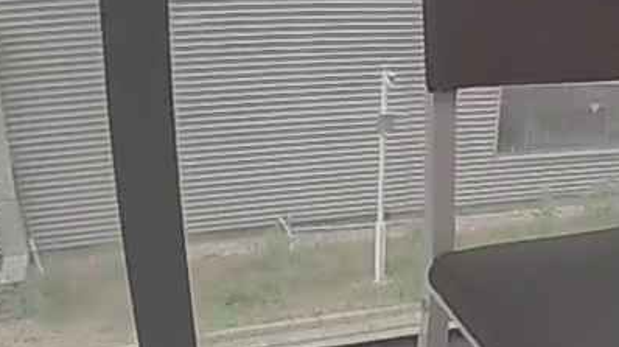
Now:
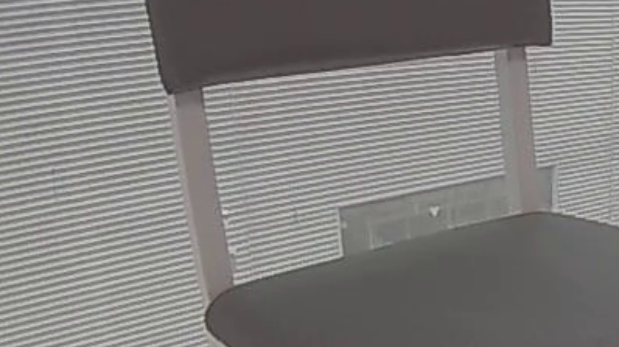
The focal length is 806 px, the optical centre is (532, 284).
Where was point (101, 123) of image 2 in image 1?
[342, 58]
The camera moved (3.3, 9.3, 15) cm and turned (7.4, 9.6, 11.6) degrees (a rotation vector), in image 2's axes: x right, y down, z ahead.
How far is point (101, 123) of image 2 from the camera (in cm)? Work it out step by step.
Match in image 1: (342, 58)
Lens distortion: too large to triangulate
Estimated depth ≈ 87.7 cm
